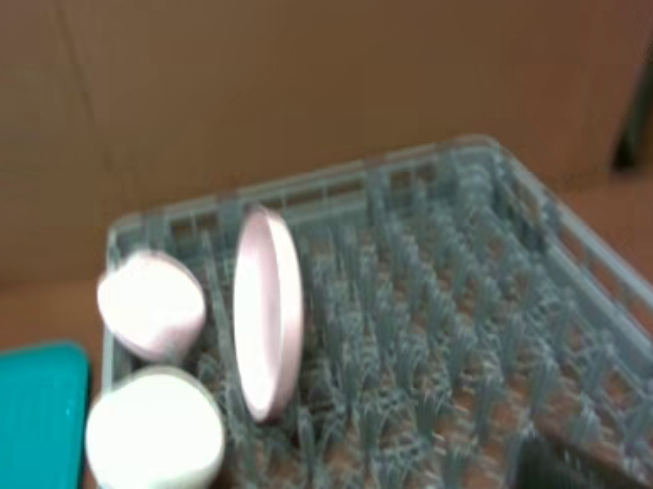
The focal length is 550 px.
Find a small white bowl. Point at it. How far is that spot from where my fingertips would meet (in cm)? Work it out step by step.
Where the fingertips would meet: at (250, 458), depth ≈ 9.5 cm
Small white bowl: at (149, 294), depth ≈ 53.9 cm
Ahead = object depth - fingertip depth = 53.9 - 9.5 = 44.4 cm
Right of the fingertips ≈ -10.0 cm
Down from the fingertips ≈ 0.2 cm
Total distance = sqrt(ahead^2 + right^2 + down^2) = sqrt(44.4^2 + (-10.0)^2 + 0.2^2) = 45.5 cm
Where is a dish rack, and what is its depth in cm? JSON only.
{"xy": [490, 333], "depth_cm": 55.7}
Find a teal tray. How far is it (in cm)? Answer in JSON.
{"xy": [14, 393], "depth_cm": 62.4}
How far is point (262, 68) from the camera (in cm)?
60.2
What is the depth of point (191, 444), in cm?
43.6
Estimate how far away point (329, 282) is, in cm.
64.9
